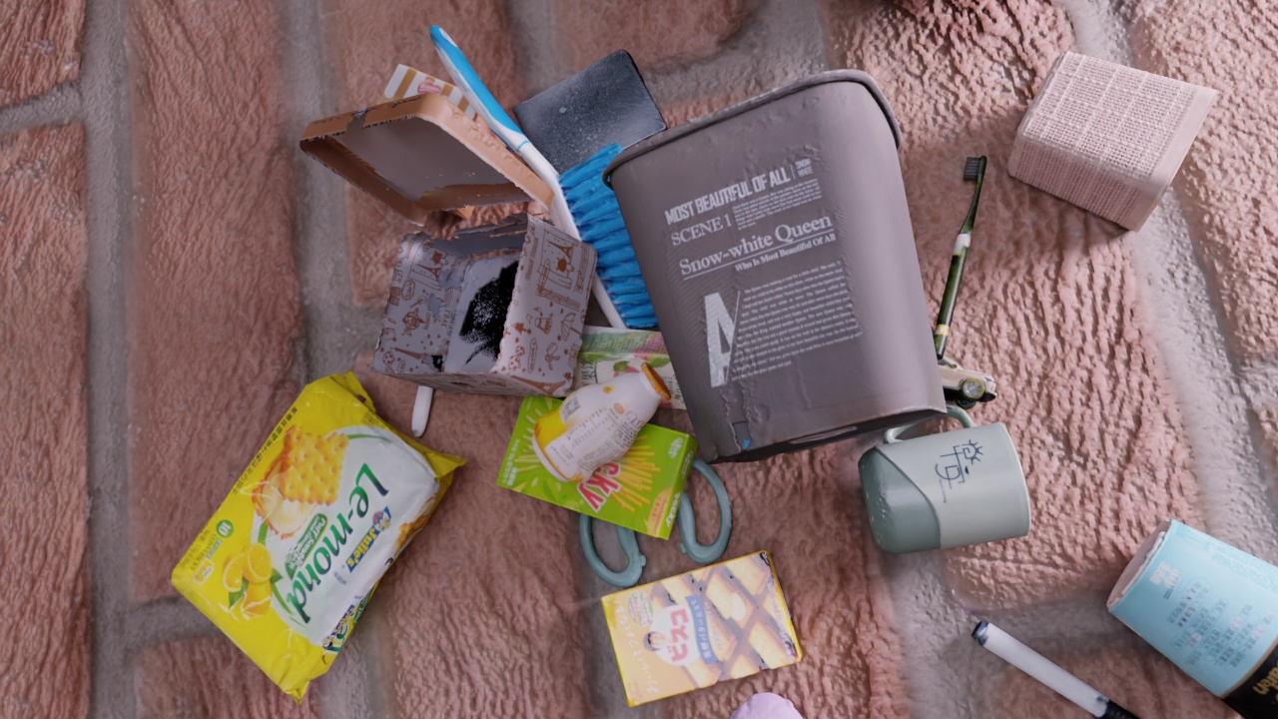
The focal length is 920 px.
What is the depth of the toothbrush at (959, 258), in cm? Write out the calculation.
Edges: (977, 157), (937, 359)
True size across the view ≈ 16.2 cm
Apparent size = √((977 - 937)² + (359 - 157)²) = 206 px
Distance = focal length · true size / apparent size = 920 · 16.2 / 206 = 72.3 cm
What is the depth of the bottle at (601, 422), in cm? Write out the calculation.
Edges: (540, 461), (663, 381)
True size across the view ≈ 11.3 cm
Apparent size = √((663 - 540)² + (461 - 381)²) = 147 px
Distance = focal length · true size / apparent size = 920 · 11.3 / 147 = 70.7 cm
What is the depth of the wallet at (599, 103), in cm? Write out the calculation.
Edges: (534, 145), (648, 87)
True size across the view ≈ 11.6 cm
Apparent size = √((648 - 534)² + (145 - 87)²) = 128 px
Distance = focal length · true size / apparent size = 920 · 11.6 / 128 = 83.4 cm
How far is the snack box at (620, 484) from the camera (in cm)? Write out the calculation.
Edges: (511, 435), (683, 489)
True size across the view ≈ 14.8 cm
Apparent size = √((683 - 511)² + (489 - 435)²) = 180 px
Distance = focal length · true size / apparent size = 920 · 14.8 / 180 = 75.6 cm
